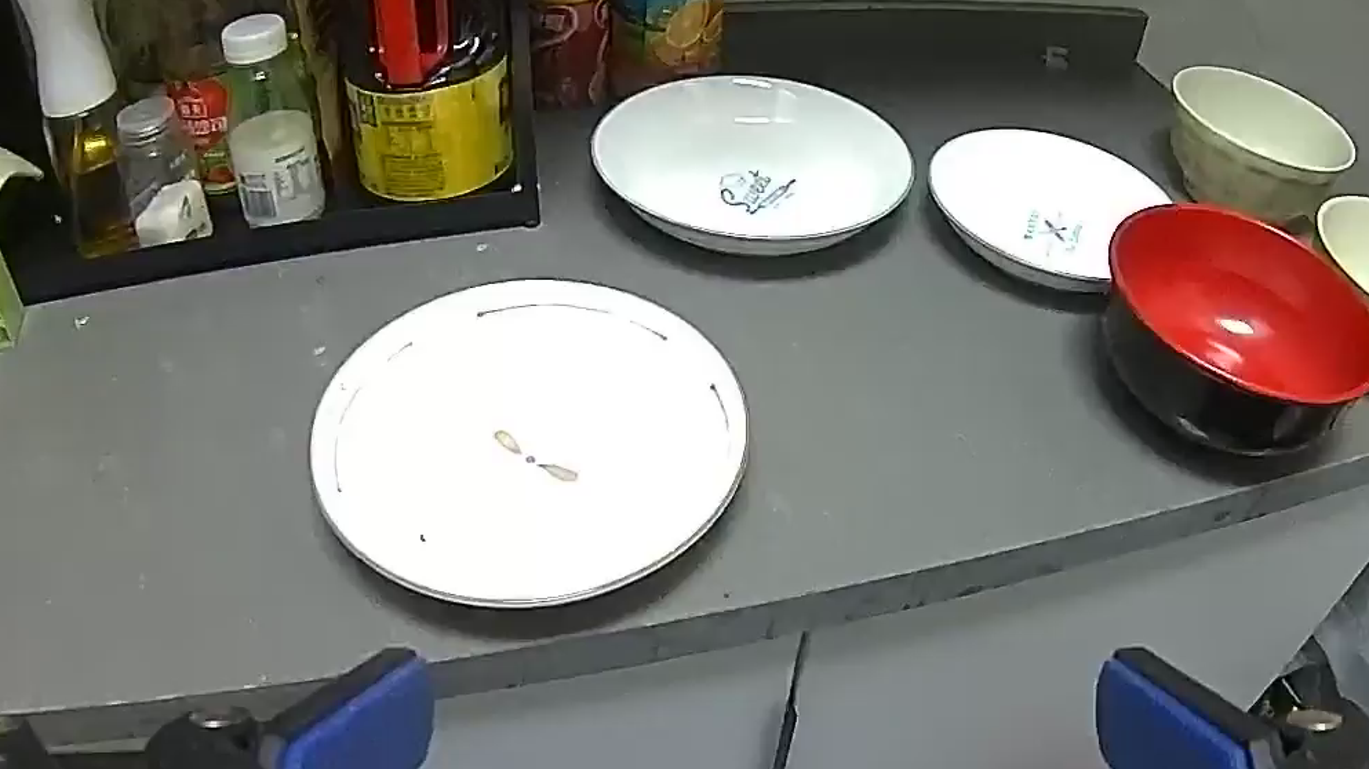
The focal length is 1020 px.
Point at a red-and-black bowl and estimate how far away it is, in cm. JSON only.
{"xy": [1241, 327], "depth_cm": 56.1}
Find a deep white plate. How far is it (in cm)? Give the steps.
Pixel: (753, 159)
Edge pixels: (589, 144), (909, 188)
Span in pixels = sqrt((909 - 589)^2 + (188 - 144)^2) = 323 px
Real span ≈ 20.2 cm
Depth = focal length * real span / span in pixels = 1020 * 20.2 / 323 = 63.8 cm
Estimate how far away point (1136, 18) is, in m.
0.866
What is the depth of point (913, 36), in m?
0.814
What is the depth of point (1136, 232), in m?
0.535
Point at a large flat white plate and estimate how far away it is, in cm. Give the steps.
Pixel: (528, 443)
Edge pixels: (312, 486), (742, 400)
Span in pixels = sqrt((742 - 312)^2 + (486 - 400)^2) = 439 px
Real span ≈ 19.8 cm
Depth = focal length * real span / span in pixels = 1020 * 19.8 / 439 = 46.0 cm
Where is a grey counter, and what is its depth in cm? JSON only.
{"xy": [159, 487], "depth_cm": 43.4}
